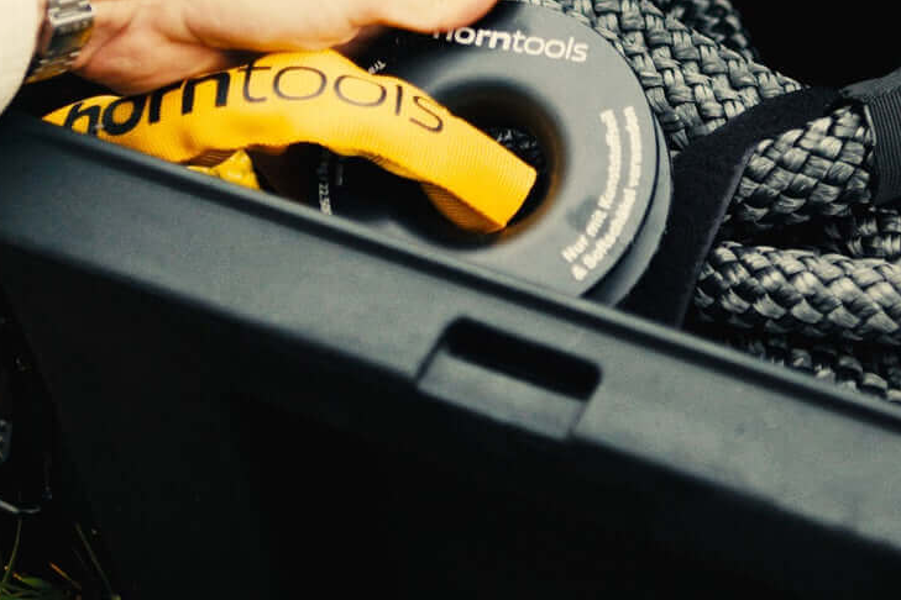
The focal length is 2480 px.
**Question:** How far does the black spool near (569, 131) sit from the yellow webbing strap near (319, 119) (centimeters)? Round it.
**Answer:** 9 centimeters

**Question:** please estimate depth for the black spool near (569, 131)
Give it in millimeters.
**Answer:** 815 millimeters

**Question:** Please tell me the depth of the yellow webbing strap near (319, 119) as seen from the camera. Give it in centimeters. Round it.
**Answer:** 78 centimeters

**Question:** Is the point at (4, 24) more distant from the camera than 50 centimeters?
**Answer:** Yes

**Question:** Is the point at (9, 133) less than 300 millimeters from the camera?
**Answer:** No

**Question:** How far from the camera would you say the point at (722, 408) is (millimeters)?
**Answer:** 688 millimeters

